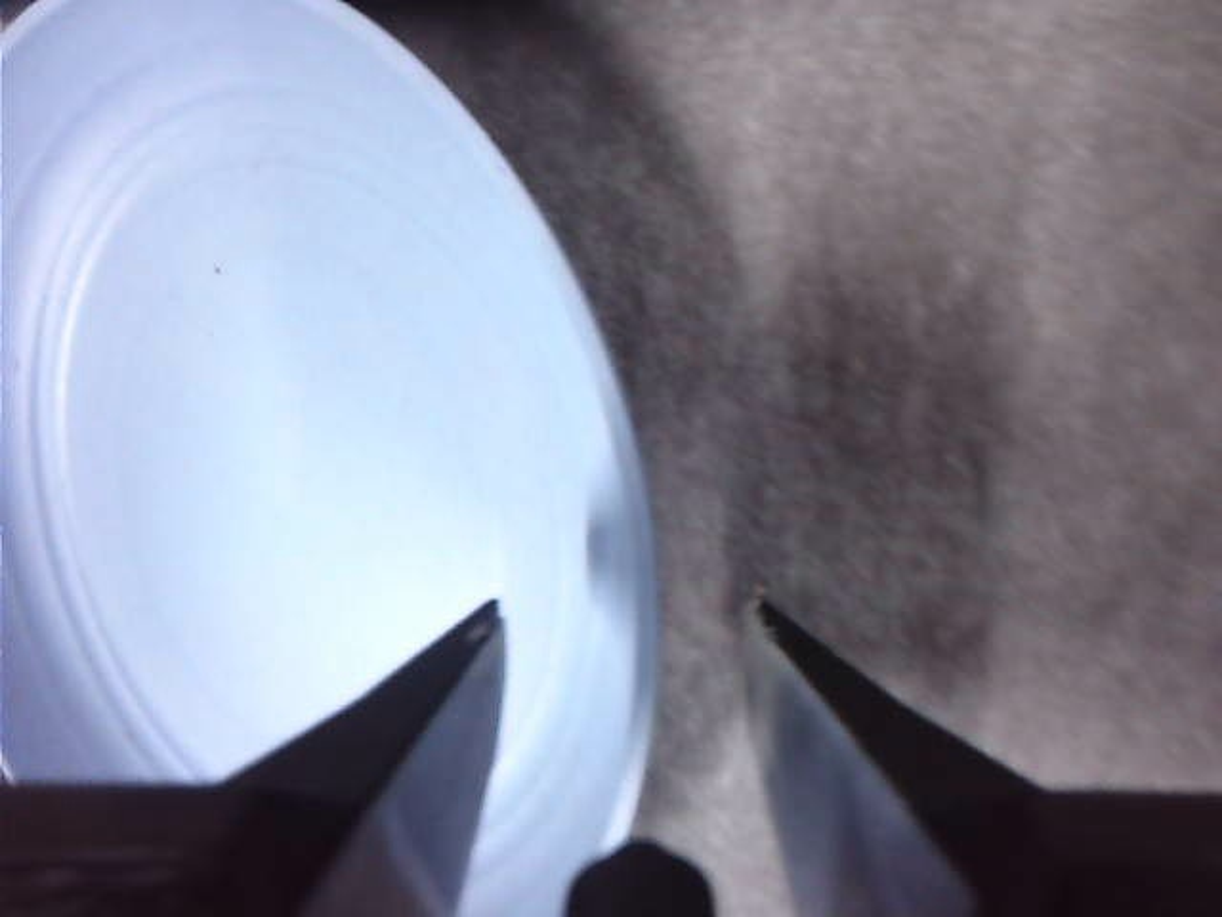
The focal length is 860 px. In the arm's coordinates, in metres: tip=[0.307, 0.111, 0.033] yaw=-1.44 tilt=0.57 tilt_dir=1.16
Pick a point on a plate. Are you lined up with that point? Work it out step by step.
Plate: at (316, 419)
Spot straight below the gripper: (702, 621)
Offset right in the picture ≈ -0.070 m
Offset up in the picture ≈ 0.032 m
Picture right, in the arm's axes = (cos(yaw), sin(yaw)) = (cos(-1.44), sin(-1.44)) = (0.130, -0.991)
Picture up, in the arm's axes = (-sin(yaw), cos(yaw)) = (0.991, 0.130)
Move = offset right × picture right + offset up × picture up = -0.070 × (0.130, -0.991) + 0.032 × (0.991, 0.130) = (0.023, 0.074) m
Goal = tip + move = (0.307, 0.111) + (0.023, 0.074) = (0.330, 0.185) m
Length of the move = √(0.023² + 0.074²) = 0.077 m
Lined up (within 0.02 m)? 0.077 ≥ 0.02, so no
